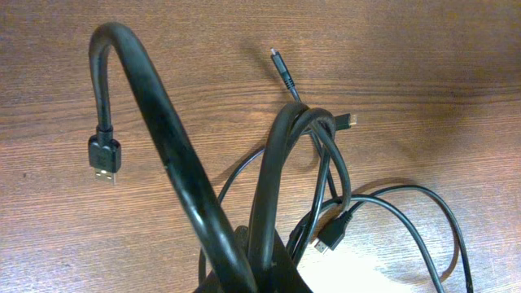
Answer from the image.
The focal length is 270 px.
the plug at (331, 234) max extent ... 5.1 centimeters.
